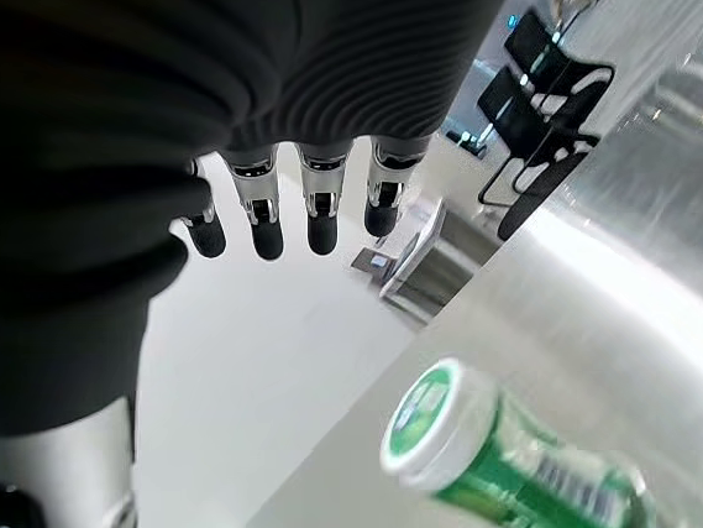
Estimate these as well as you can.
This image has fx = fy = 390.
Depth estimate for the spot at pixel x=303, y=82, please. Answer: Approx. 70 millimeters
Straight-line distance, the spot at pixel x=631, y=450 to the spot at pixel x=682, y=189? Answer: Approx. 194 millimeters
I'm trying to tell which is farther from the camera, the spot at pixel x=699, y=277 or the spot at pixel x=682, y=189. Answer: The spot at pixel x=682, y=189
